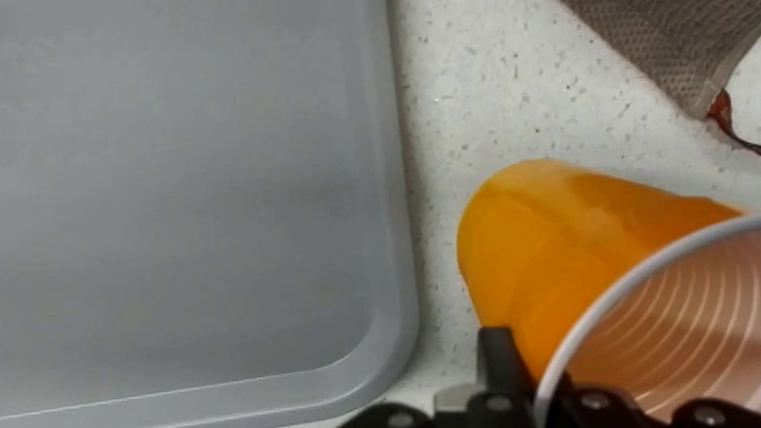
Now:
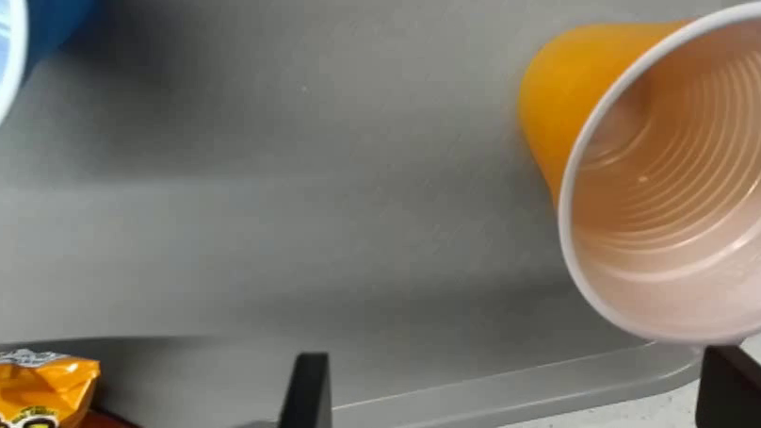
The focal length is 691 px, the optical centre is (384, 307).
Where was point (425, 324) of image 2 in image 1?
[80, 334]
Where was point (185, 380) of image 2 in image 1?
out of view
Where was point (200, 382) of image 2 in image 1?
out of view
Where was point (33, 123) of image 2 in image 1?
out of view
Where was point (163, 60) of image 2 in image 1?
out of view
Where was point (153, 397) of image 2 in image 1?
out of view
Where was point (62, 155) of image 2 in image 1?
out of view
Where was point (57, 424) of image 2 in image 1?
out of view
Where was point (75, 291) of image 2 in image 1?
out of view
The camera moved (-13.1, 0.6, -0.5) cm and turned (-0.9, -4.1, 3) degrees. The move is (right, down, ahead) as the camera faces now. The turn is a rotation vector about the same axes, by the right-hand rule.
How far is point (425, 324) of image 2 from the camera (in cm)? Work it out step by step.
Same point in image 1: (80, 334)
Lens distortion: small
With the camera's turn undone = (80, 334) rotated by (0.9, 4.1, -3) degrees = (139, 337)
Disparity in x = 139 - 425 = -286 px
Pixels from centre = 139 - 384 = -245 px
Depth = (focal length * move right - pixels from centre * move ahead) / disparity = (691 * (-13.1) - (-245) * (-0.5)) / (-286) = (-9052.1 - 122.5) / (-286) = -9174.6 / (-286) = 32.1 cm
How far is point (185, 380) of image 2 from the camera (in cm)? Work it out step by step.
Same point in image 1: out of view, so can't triangulate
Estimated depth: about 33.1 cm
